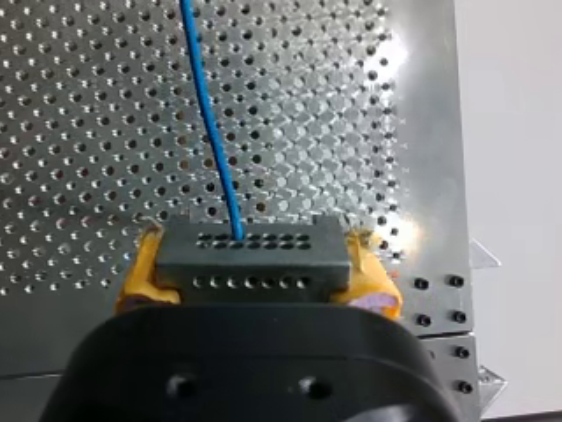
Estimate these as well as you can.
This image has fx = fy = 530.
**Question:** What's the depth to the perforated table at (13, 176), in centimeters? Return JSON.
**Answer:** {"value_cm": 42.2}

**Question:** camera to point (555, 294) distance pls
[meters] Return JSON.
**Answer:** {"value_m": 0.496}

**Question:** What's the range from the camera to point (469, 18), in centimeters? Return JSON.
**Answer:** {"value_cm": 48.0}

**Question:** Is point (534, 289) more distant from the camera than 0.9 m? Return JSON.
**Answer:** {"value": false}

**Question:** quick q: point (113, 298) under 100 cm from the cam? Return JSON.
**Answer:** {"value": true}

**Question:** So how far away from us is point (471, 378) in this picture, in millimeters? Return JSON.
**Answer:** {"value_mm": 466}

